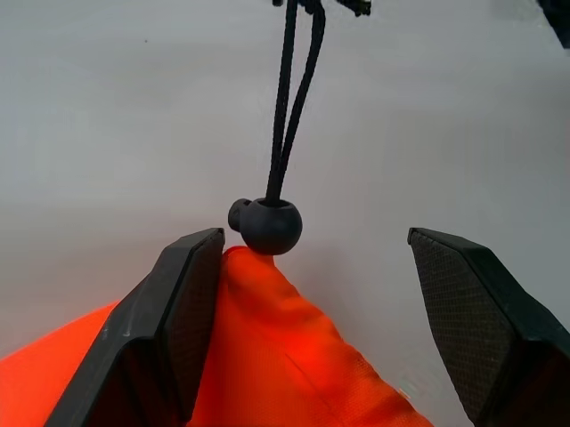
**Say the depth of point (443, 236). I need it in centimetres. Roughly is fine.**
Roughly 9 cm

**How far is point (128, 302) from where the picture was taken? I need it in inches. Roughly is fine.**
Roughly 3 in

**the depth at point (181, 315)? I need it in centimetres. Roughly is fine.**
Roughly 7 cm

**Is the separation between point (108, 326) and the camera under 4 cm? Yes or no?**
No

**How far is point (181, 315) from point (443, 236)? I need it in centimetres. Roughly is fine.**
Roughly 7 cm

